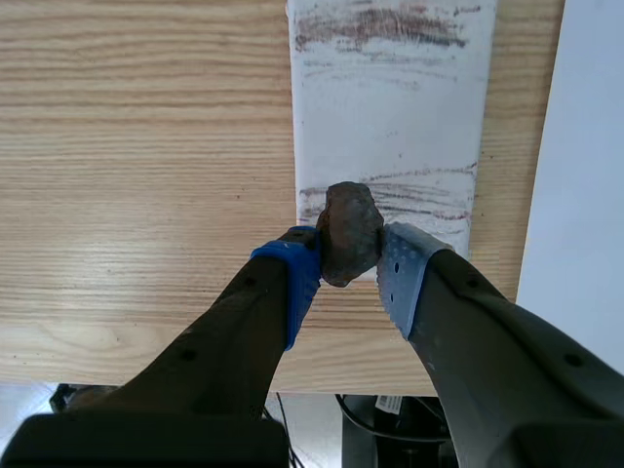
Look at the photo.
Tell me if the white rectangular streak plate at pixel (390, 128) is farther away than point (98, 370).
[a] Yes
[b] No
[b] No
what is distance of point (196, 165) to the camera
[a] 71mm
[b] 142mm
[b] 142mm
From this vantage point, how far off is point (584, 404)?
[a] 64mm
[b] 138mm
[a] 64mm
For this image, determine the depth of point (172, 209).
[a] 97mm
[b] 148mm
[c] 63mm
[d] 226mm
[b] 148mm
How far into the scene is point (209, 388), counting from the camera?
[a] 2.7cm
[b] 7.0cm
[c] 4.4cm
[b] 7.0cm
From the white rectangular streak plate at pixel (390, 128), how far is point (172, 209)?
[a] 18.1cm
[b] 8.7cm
[b] 8.7cm
